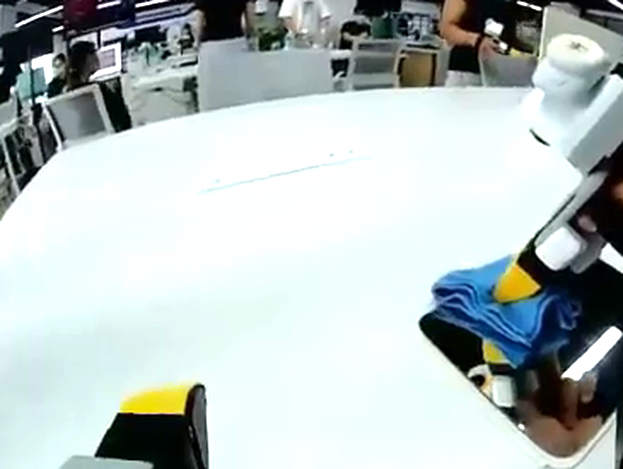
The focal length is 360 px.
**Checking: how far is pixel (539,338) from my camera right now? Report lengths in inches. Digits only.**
8.5

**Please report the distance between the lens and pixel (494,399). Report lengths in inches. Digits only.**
8.0

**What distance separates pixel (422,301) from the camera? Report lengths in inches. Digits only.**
12.0

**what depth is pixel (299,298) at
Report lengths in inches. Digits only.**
13.0

